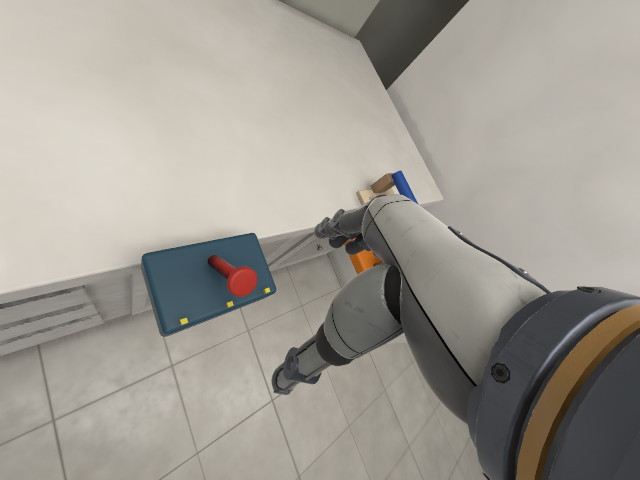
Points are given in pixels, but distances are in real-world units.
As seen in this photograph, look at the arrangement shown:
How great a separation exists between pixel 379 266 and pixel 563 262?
118.6cm

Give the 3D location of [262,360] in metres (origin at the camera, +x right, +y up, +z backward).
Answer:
(-0.298, -0.625, -1.311)

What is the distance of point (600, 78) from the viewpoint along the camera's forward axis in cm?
77.4

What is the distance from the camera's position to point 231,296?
15.72 inches

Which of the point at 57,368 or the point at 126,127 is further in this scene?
the point at 57,368

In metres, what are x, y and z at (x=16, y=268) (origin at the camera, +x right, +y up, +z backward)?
(-0.383, -0.036, -0.319)

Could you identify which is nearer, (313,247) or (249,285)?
(249,285)

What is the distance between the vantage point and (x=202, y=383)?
1.131 metres

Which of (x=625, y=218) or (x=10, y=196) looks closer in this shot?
(x=10, y=196)

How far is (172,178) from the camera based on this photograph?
1.555ft

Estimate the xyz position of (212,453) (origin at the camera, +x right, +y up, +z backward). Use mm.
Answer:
(-451, -896, -1060)

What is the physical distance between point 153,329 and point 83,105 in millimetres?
971

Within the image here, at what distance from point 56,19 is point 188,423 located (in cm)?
131.2

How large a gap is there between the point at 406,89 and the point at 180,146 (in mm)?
1124

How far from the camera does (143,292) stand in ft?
2.443

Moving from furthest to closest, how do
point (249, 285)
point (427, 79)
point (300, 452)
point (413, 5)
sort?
1. point (413, 5)
2. point (300, 452)
3. point (427, 79)
4. point (249, 285)

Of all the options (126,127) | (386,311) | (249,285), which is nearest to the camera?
(386,311)

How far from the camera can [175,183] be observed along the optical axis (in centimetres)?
47.4

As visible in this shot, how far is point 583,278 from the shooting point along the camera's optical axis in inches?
34.92

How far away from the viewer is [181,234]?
1.461 feet

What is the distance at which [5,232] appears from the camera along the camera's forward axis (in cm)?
32.5

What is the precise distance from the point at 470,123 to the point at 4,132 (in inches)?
51.82

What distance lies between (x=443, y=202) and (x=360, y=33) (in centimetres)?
137.8
